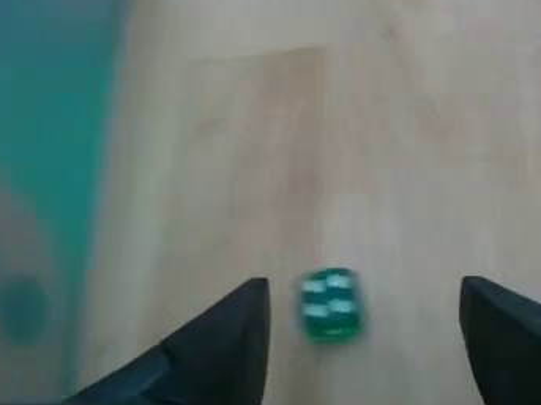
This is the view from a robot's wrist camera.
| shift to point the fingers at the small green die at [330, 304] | 0.7 centimetres to the left and 0.8 centimetres down |
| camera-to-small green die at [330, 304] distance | 12.1 centimetres |
